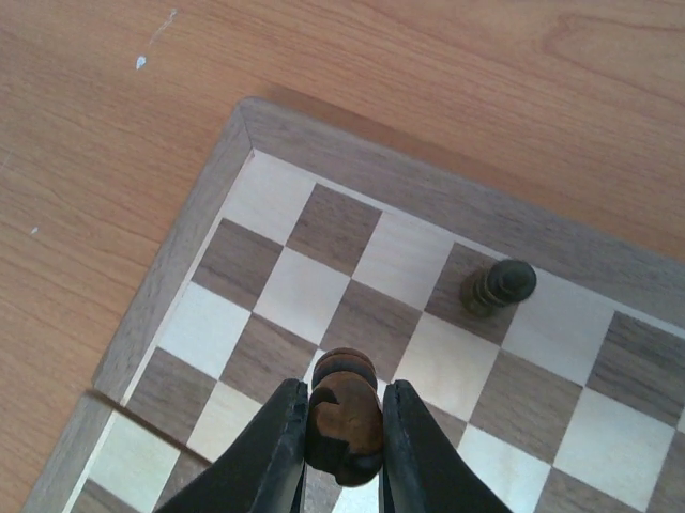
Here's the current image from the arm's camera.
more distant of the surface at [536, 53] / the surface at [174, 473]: surface at [536, 53]
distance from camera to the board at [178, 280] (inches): 6.9
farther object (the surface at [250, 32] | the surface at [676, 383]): surface at [250, 32]
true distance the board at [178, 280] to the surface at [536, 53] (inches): 7.6
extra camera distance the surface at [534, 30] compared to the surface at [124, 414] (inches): 1.2
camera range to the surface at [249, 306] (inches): 6.7
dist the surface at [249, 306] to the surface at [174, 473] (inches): 2.8
